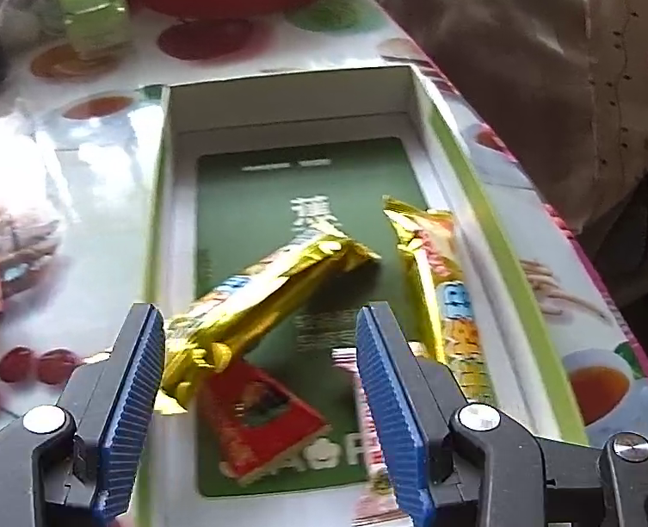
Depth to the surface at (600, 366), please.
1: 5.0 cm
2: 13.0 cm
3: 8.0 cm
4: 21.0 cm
4
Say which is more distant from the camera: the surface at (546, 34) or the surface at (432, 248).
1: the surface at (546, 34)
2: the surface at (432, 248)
1
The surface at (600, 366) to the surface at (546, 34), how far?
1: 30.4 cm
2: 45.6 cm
2
